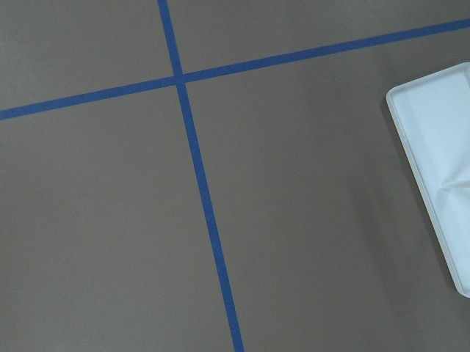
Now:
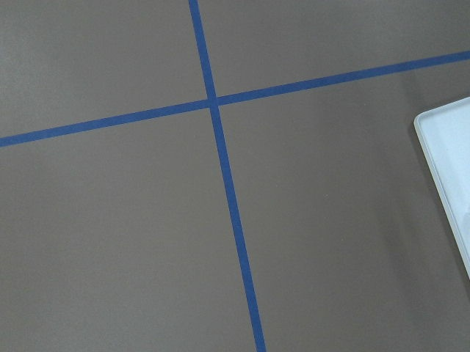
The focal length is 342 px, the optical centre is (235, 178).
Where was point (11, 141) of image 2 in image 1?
out of view
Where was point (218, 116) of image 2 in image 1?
[185, 93]
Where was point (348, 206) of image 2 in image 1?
[320, 184]
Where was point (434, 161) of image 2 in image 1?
[406, 137]
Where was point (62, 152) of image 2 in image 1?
[21, 134]
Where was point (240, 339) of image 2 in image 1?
[212, 322]
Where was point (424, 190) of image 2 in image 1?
[397, 166]
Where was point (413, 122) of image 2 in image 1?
[385, 97]
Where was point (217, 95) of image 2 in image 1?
[184, 72]
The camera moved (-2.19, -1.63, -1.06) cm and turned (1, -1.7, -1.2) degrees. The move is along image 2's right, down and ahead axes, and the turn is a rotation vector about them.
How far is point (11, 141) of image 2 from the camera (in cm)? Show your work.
Match in image 1: out of view, so can't triangulate
Estimated depth ≈ 37.3 cm
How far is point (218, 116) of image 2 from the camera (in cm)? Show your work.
Match in image 1: (185, 93)
Lens distortion: small
Corrected for the turn = (185, 93) rotated by (-1, 1.7, 1.2) degrees = (197, 99)
Disparity in x = 197 − 218 = -21 px
Pixels from centre = 197 − 235 = -38 px
Depth = (focal length × move right − pixels from centre × move ahead) ÷ disparity = (342 × (-2.19) − (-38) × (-1.06)) ÷ (-21) = (-748.98 − 40.28) ÷ (-21) = -789.26 ÷ (-21) = 37.6 cm
